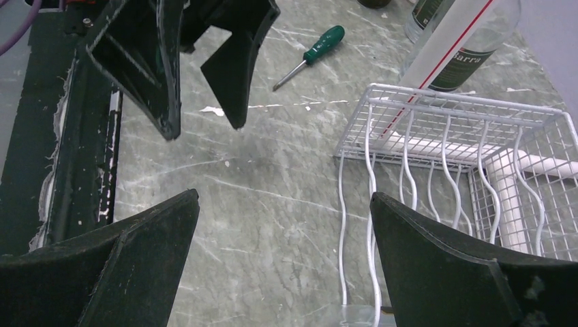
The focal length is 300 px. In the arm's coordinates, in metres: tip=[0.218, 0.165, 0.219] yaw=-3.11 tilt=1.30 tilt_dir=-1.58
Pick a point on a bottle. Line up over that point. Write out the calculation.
Bottle: pixel (496, 28)
Going straight down, the gripper lands at: (266, 255)
Gap right in the image ≈ 0.253 m
Gap up in the image ≈ 0.240 m
Image right, in the arm's axes = (cos(yaw), sin(yaw)) = (cos(-3.11), sin(-3.11)) = (-1.000, -0.032)
Image up, in the arm's axes = (-sin(yaw), cos(yaw)) = (0.032, -1.000)
Move = gap right × image right + gap up × image up = 0.253 × (-1.000, -0.032) + 0.240 × (0.032, -1.000) = (-0.245, -0.248) m
Target = tip + move = (0.218, 0.165) + (-0.245, -0.248) = (-0.027, -0.083) m
Length of the move = √((-0.245)² + (-0.248)²) = 0.349 m
Lined up already (within 0.02 m)? 0.349 ≥ 0.02, so no
